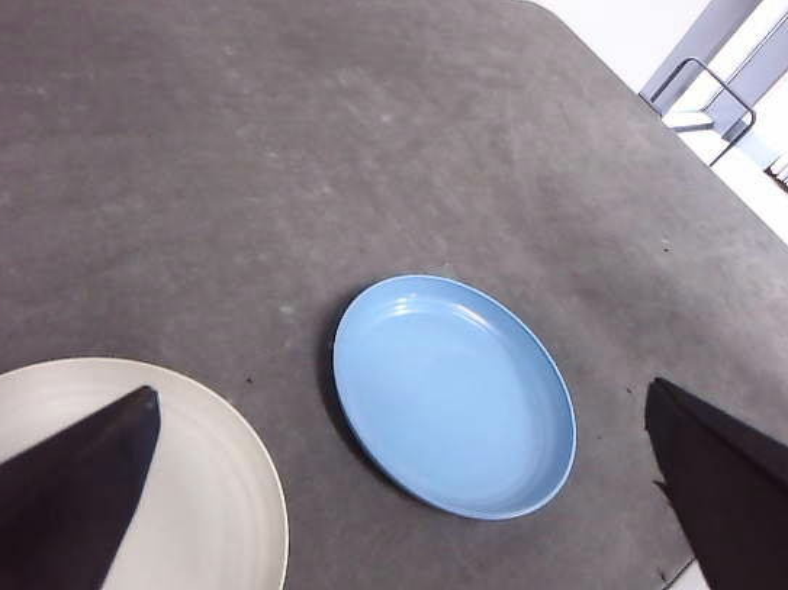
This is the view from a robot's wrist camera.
[request] Depth check: which is nearer the camera, the blue plate at [453, 395] or the white plate at [208, 489]? Use a full sentence.
[reply] For the blue plate at [453, 395] versus the white plate at [208, 489], closer to the camera is the white plate.
[request] need width of the blue plate at [453, 395]
Use a full sentence.
[reply] The physical width of the blue plate at [453, 395] comes out to 197mm.
